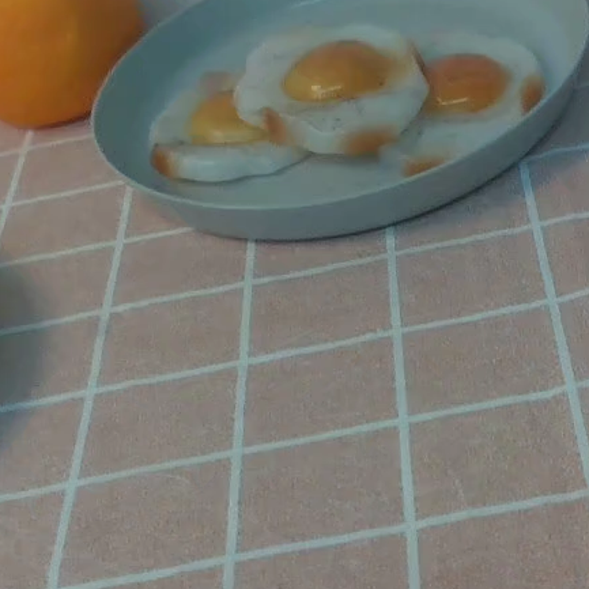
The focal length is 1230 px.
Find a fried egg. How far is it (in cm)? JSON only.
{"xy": [331, 86], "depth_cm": 44.5}
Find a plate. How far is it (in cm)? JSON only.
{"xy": [306, 195], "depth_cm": 43.5}
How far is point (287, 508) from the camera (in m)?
0.332
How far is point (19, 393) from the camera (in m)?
0.387
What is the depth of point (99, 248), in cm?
43.9
